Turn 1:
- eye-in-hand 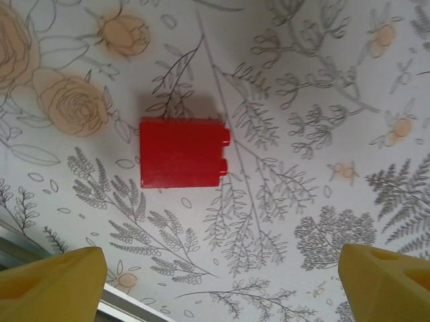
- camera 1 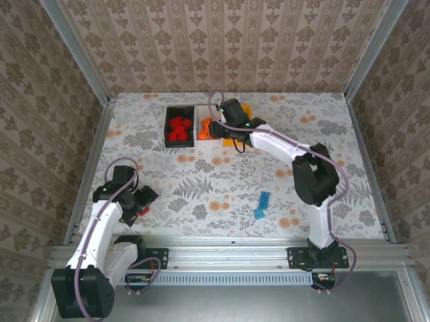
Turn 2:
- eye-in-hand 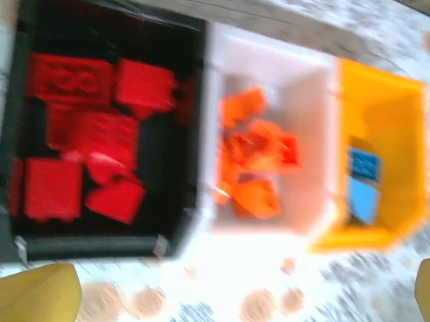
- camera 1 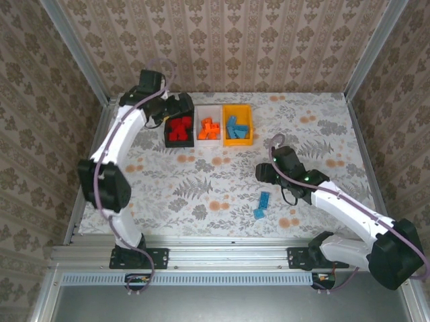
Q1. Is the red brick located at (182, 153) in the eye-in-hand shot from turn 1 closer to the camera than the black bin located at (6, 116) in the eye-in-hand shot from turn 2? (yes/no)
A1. Yes

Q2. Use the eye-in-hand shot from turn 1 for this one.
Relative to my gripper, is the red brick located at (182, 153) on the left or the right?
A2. Left

